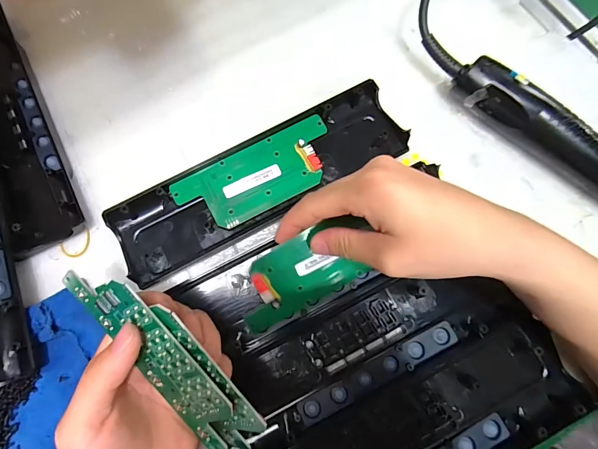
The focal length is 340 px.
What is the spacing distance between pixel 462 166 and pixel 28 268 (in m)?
0.37

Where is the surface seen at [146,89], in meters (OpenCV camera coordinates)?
(-0.144, -0.127, 0.307)

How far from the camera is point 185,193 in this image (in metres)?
0.27

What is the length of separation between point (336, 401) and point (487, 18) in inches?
14.37

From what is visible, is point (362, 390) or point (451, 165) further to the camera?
point (451, 165)

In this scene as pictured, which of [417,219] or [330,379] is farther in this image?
[330,379]

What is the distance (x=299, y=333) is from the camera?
264 mm

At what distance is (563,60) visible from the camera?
0.34 m

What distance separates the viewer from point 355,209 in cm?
19.9

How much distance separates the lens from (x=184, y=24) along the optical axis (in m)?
0.32

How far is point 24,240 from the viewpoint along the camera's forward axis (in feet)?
0.83

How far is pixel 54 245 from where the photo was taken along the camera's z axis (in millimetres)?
262

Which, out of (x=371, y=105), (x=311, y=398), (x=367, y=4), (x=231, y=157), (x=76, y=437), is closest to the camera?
(x=76, y=437)

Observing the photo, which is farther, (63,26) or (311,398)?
(63,26)

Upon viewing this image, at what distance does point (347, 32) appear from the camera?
0.33 meters

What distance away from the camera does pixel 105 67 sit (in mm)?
307

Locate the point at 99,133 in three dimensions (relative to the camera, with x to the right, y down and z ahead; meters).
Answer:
(-0.181, -0.083, 0.290)

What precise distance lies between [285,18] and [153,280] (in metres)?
0.27

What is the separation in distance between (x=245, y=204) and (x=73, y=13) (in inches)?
10.44

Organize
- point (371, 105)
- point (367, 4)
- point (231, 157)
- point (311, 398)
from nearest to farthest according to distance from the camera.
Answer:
point (311, 398)
point (231, 157)
point (371, 105)
point (367, 4)

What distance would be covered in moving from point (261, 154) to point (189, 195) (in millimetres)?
68

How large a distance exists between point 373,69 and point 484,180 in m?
0.14

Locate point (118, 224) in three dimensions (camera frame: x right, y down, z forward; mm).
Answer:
(-145, 0, 259)
